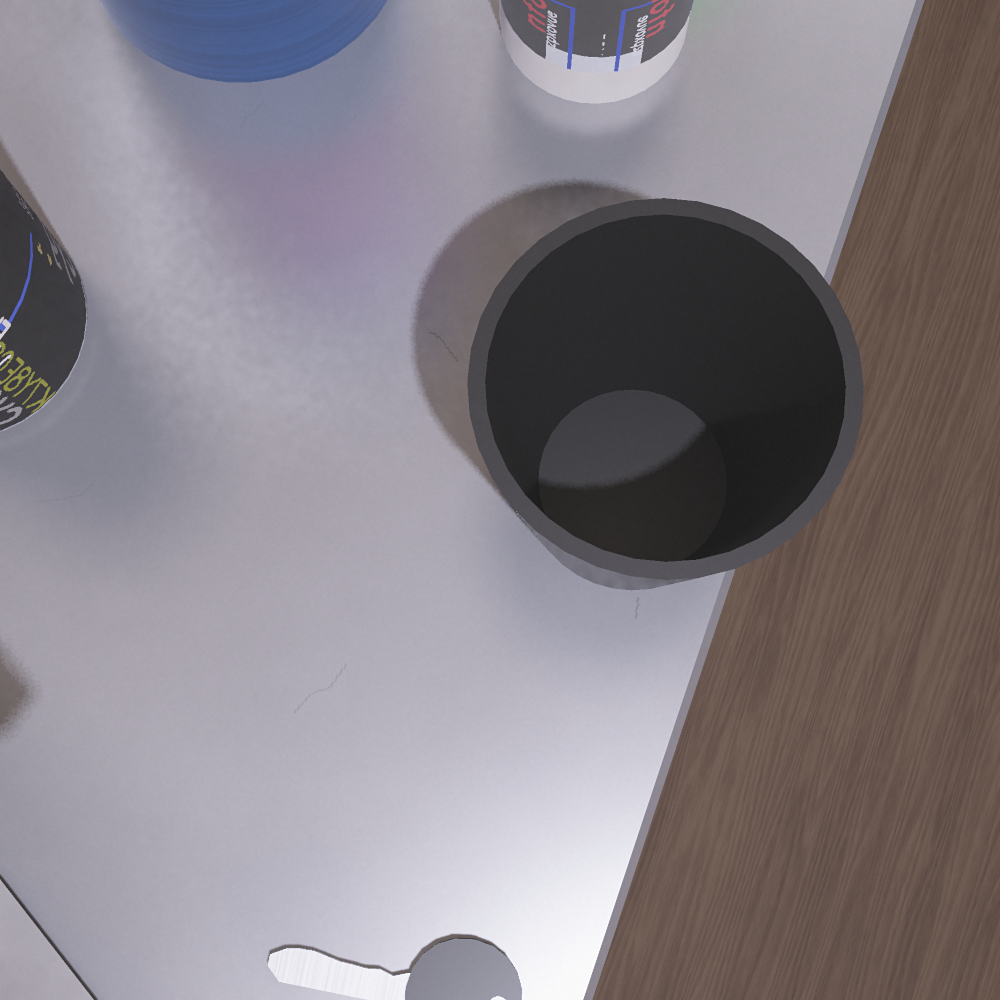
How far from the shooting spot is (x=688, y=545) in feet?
1.086

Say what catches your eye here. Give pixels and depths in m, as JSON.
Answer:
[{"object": "cup", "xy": [664, 391], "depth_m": 0.336}]

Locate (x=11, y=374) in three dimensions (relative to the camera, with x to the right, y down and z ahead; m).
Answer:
(-0.100, -0.026, 0.316)

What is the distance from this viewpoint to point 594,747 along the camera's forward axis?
327 millimetres

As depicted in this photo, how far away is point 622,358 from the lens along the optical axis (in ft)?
1.057

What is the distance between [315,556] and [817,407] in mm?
117

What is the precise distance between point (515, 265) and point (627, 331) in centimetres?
5.1

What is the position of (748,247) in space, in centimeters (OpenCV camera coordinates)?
(4.3, -4.4, 26.9)

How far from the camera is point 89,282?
349 millimetres

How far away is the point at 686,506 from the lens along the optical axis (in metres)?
0.333

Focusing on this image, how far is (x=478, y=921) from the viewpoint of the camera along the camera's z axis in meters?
0.320

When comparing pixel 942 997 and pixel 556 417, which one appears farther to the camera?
pixel 942 997

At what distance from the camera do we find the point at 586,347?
0.311 meters

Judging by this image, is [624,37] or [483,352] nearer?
[483,352]

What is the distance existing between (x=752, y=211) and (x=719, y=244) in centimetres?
8.3

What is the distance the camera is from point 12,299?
29.8 centimetres

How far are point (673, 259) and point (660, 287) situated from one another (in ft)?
0.037
